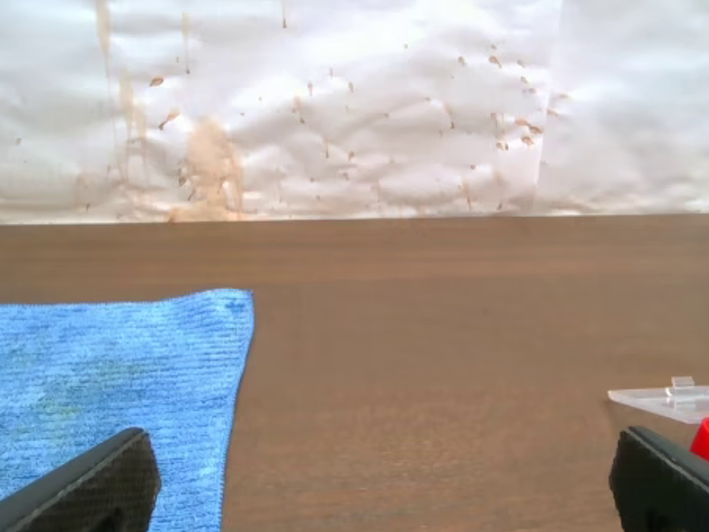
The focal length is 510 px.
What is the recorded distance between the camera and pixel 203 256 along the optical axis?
53.3 centimetres

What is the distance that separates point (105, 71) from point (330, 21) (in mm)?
241

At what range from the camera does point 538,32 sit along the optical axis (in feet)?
1.803

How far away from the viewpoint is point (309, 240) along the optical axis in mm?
566

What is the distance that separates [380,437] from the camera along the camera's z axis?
320 mm

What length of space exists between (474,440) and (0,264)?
1.589 feet

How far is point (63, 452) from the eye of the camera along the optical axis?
1.000ft

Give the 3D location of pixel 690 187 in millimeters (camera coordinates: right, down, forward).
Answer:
(433, -101, 637)

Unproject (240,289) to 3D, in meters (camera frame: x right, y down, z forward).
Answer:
(-0.105, 0.022, 0.476)

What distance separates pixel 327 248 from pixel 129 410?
0.270m

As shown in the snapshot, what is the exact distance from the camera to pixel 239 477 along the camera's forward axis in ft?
0.959

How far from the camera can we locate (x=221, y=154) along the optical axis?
58.6 cm

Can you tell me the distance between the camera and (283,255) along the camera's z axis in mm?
538

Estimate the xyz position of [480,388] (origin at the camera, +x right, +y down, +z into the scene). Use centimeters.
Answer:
(9.0, 8.7, 35.9)

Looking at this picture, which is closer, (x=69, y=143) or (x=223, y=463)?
(x=223, y=463)

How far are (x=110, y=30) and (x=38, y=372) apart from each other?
355 mm

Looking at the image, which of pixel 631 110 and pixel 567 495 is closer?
pixel 567 495

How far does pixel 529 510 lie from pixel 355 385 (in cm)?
13.9

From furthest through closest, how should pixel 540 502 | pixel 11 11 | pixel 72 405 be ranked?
pixel 11 11, pixel 72 405, pixel 540 502

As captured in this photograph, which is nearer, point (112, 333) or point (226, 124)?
point (112, 333)

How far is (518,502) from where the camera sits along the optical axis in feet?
0.913

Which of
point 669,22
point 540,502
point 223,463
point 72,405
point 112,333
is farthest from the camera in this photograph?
point 669,22

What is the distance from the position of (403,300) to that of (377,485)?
20.0 centimetres
